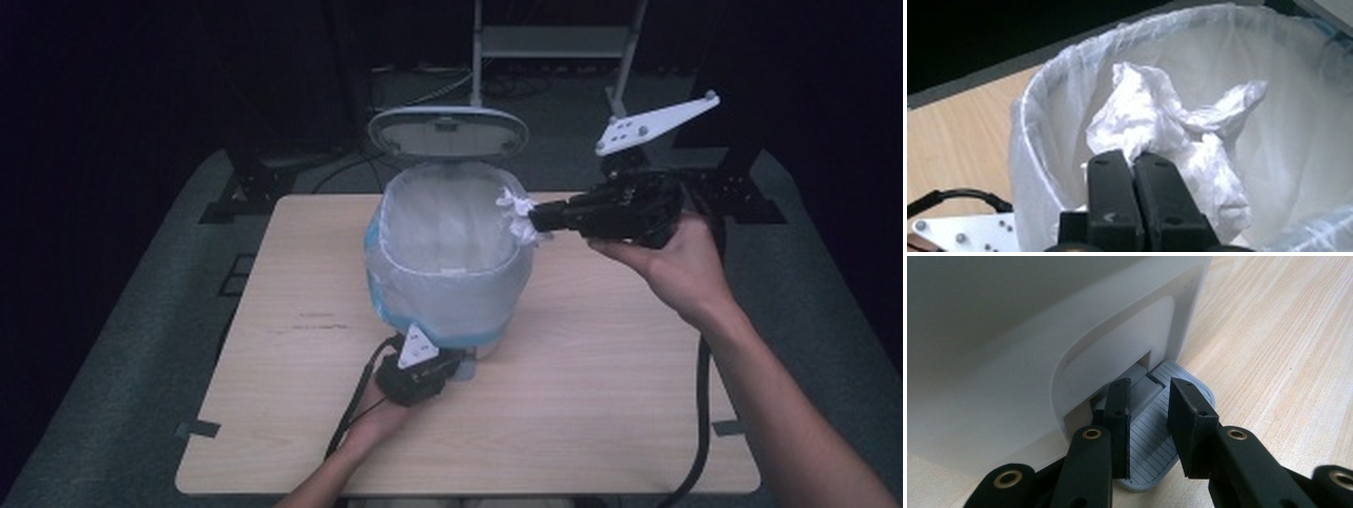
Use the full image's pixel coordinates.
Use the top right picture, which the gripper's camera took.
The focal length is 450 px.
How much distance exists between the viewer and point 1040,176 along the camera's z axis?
226 millimetres

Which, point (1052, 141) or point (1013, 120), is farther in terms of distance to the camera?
point (1052, 141)

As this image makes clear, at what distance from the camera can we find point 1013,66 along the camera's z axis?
1459 mm

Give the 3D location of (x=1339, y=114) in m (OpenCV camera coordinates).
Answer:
(0.130, -0.007, 0.297)

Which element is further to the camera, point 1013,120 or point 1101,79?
point 1101,79

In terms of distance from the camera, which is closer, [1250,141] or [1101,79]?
[1101,79]

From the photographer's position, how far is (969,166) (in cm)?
53.2

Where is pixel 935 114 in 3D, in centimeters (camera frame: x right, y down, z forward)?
(-26.7, -1.6, 59.1)

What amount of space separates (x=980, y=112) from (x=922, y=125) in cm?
7.8

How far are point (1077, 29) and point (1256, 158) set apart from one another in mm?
1245

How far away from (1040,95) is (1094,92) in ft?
0.147

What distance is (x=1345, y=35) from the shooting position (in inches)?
11.73

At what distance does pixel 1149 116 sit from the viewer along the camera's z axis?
13.5 cm

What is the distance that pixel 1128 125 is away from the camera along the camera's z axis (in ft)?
0.455

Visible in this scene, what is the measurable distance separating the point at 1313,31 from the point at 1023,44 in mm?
1236

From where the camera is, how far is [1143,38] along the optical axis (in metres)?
0.321

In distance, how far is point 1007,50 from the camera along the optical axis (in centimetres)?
141.7
